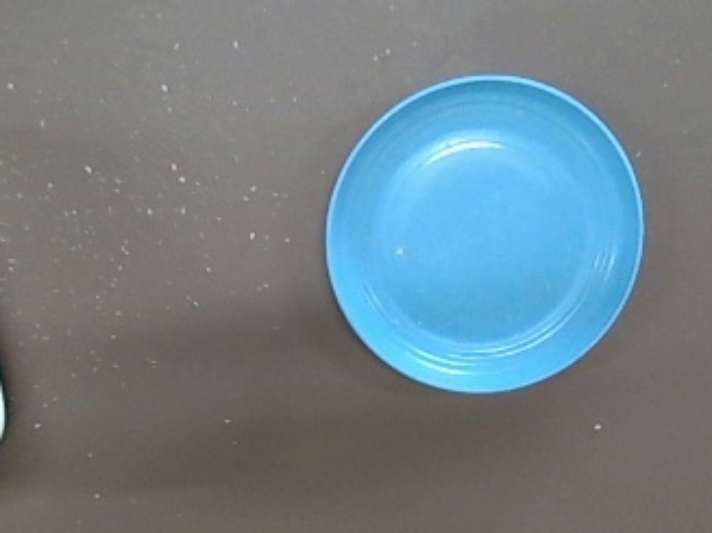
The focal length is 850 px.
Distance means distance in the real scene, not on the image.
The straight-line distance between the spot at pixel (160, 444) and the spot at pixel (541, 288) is 27.8 centimeters.
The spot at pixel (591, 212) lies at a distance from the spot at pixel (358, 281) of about 15.4 centimeters.
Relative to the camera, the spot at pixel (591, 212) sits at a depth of 54.4 centimeters.
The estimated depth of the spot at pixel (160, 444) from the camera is 57.0 centimeters.
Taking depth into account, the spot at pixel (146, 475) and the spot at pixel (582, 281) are 32.3 centimeters apart.
